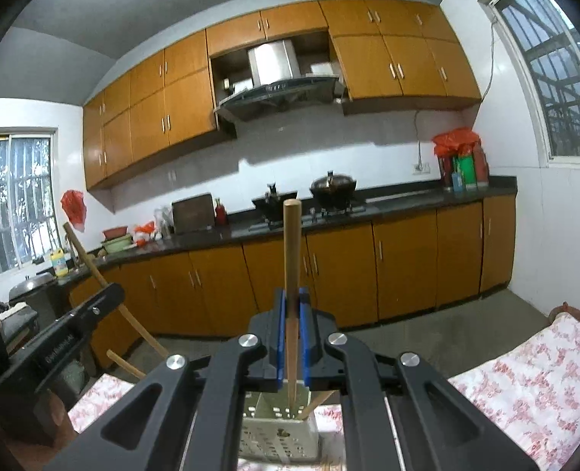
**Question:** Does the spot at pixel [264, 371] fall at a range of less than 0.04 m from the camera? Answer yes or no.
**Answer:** No.

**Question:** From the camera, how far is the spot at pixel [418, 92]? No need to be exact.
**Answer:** 1.2 m.

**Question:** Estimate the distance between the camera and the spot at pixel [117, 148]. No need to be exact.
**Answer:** 1.6 m.

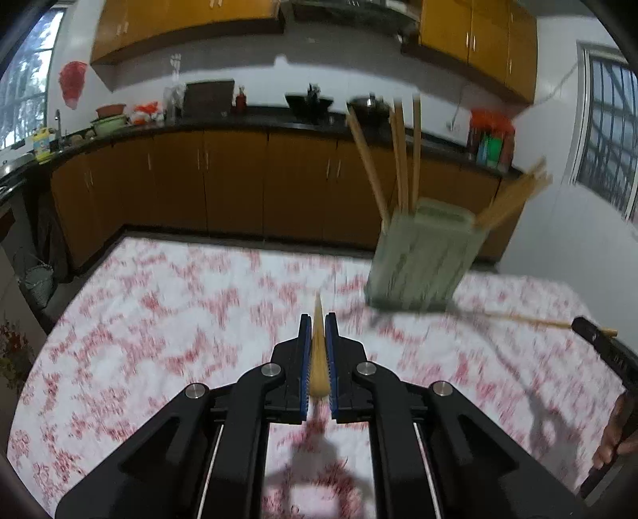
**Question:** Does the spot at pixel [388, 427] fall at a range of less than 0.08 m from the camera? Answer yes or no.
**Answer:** Yes.

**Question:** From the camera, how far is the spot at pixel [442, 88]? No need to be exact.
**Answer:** 1.4 m.

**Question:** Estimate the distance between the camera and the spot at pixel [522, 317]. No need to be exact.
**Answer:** 0.3 m.

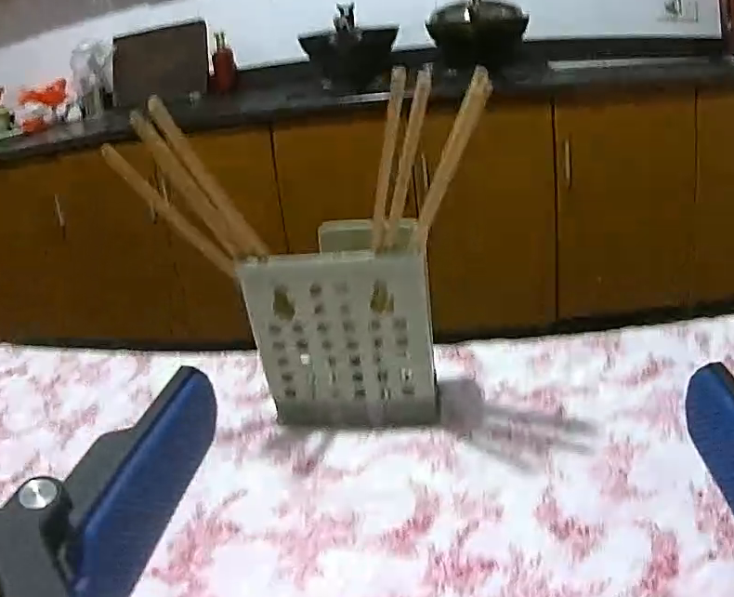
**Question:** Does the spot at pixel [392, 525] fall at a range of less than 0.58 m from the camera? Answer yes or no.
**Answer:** Yes.

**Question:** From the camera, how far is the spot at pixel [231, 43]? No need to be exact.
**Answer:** 1.9 m.

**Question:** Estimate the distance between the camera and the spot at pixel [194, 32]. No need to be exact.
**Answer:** 1.9 m.

